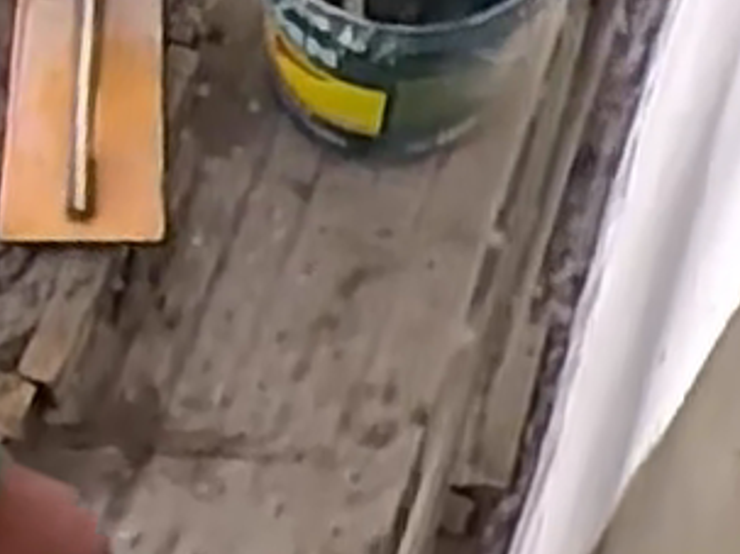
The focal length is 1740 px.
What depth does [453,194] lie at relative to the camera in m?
1.848

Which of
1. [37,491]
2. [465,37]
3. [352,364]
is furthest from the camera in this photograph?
[352,364]

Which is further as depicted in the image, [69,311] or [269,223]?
[269,223]

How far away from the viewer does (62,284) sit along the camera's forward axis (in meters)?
1.639

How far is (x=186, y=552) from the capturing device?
1.672 m

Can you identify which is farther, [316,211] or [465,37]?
[316,211]

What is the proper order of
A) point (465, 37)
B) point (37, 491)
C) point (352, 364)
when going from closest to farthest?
point (37, 491)
point (465, 37)
point (352, 364)

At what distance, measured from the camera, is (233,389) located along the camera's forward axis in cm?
173.0

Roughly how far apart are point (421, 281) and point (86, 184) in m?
0.366

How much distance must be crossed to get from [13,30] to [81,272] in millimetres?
294

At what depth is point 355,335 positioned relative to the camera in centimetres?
178.6

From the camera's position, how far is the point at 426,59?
162.4cm

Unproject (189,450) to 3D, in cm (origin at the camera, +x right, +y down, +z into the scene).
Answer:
(-17.8, 17.1, 171.2)

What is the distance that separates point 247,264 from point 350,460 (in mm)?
238

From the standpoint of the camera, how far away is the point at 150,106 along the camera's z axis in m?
1.718

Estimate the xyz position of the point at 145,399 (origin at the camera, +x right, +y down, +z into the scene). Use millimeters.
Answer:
(-222, 121, 1715)

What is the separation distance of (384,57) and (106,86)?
0.971ft

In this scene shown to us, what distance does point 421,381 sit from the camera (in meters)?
1.752

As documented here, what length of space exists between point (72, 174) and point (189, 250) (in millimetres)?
157

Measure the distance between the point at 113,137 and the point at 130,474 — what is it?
0.331m

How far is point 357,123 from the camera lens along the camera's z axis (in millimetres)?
1755

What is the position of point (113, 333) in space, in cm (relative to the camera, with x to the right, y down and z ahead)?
(-25.4, 5.6, 171.9)

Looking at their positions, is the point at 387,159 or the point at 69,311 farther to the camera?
the point at 387,159
